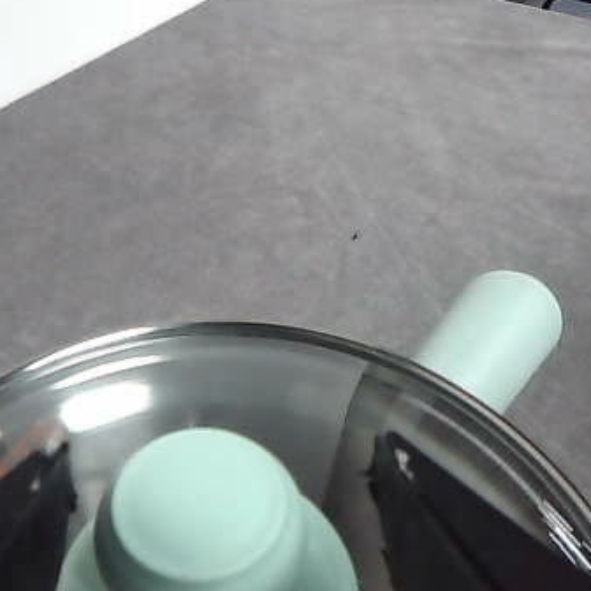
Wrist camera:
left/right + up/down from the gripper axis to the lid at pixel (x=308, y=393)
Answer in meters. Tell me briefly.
Move 0.020 meters to the right and 0.026 meters down.
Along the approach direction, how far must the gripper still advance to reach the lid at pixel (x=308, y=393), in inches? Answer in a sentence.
For the fingertips to be even with the lid at pixel (x=308, y=393), the arm must advance 2.7 inches.
